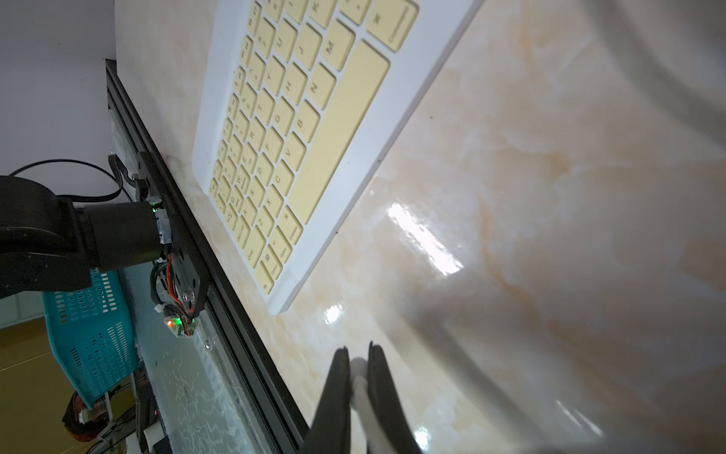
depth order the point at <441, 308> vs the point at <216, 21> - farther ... point at <216, 21>
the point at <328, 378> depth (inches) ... 3.0
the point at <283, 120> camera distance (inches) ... 5.5
